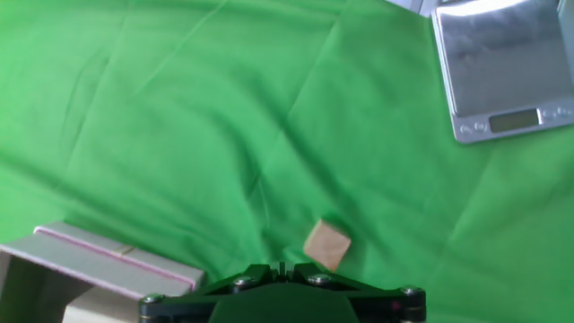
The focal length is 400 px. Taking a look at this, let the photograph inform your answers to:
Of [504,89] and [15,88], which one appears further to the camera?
[15,88]

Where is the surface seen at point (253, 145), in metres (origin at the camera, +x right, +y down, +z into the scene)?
(-0.034, -0.011, 0.380)

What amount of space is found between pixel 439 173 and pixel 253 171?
0.560 ft

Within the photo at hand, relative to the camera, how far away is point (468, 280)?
36.9cm

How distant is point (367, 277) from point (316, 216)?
73 millimetres

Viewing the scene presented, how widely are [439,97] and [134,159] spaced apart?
0.29m

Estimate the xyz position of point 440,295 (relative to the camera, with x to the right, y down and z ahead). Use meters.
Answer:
(0.137, 0.125, 0.370)

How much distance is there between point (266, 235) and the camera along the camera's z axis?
0.38 meters

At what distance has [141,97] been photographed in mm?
387

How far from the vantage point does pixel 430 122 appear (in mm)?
371

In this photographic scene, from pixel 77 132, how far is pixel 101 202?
7.1 centimetres

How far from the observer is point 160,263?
14.48 inches

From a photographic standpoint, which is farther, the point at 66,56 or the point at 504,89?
the point at 66,56

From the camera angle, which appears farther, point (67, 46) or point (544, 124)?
point (67, 46)

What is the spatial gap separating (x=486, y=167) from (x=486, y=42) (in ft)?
0.36

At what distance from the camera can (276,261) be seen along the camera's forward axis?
1.229 ft

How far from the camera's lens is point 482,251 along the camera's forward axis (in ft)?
1.21

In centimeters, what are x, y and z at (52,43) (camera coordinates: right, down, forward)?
(-22.8, -11.0, 39.1)

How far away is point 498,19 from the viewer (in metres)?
0.36

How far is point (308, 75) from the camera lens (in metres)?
0.38

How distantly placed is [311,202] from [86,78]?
0.24m
